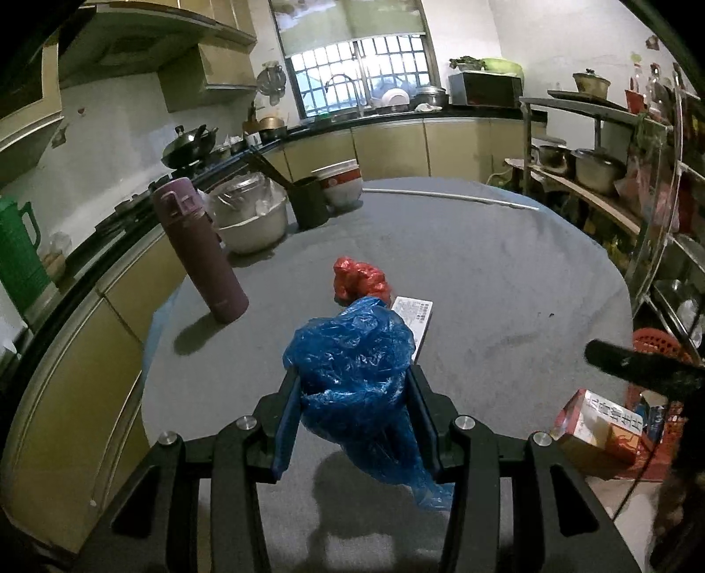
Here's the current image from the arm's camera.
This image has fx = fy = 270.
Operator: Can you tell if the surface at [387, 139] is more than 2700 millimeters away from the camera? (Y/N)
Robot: N
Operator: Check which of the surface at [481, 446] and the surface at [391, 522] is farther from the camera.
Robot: surface at [391, 522]
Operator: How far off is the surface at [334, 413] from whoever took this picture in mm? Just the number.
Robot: 100
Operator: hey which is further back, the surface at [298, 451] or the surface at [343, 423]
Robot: surface at [298, 451]
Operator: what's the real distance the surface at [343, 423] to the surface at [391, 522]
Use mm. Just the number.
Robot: 136
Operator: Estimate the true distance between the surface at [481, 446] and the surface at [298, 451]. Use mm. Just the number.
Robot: 200
